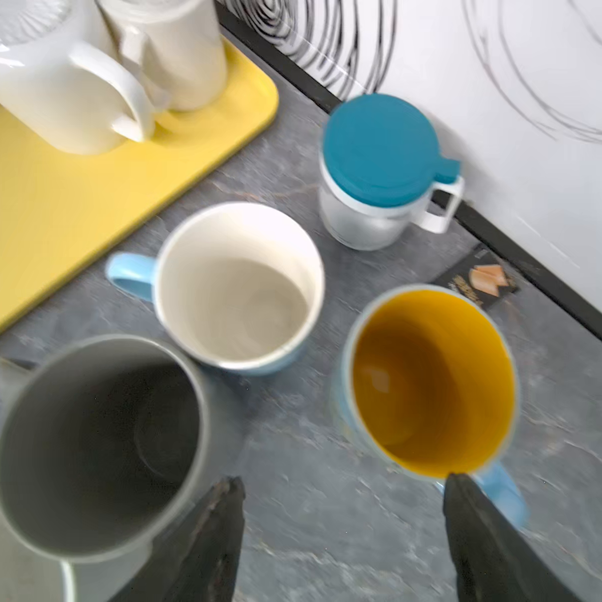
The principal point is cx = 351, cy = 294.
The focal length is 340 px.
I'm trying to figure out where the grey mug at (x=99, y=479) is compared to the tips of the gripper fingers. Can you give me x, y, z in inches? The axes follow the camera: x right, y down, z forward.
(-5.0, 1.5, 3.2)
